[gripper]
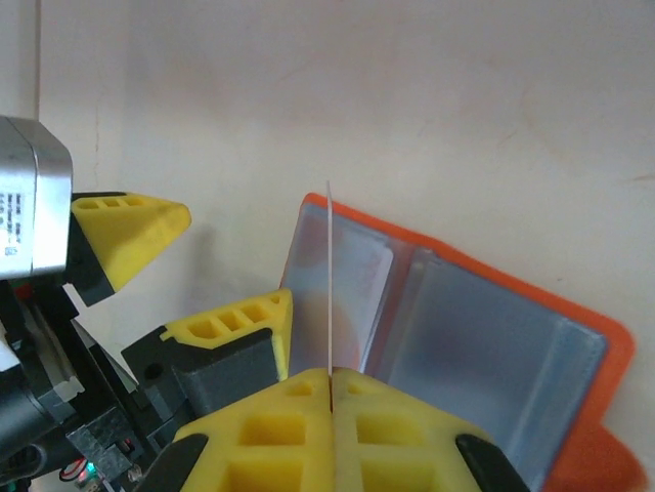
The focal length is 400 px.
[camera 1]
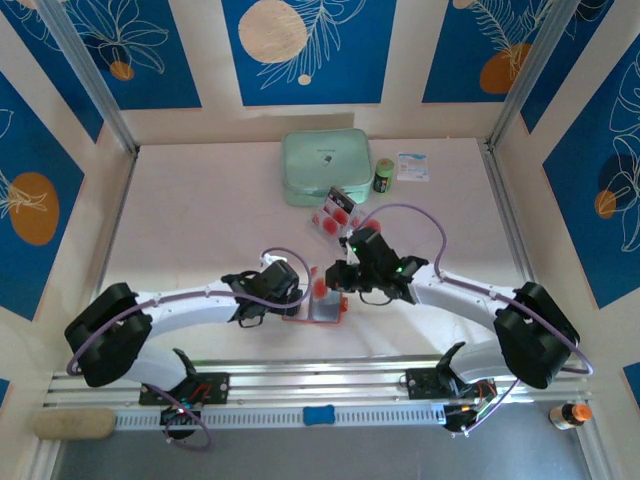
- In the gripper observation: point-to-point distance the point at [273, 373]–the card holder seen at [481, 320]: 82 millimeters.
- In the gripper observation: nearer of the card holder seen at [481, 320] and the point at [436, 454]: The point at [436, 454].
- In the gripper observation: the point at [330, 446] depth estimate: 61 millimeters.
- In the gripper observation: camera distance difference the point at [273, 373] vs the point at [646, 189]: 44 millimeters.
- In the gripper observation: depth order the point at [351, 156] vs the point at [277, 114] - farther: The point at [277, 114].
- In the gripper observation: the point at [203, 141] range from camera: 267 millimeters.
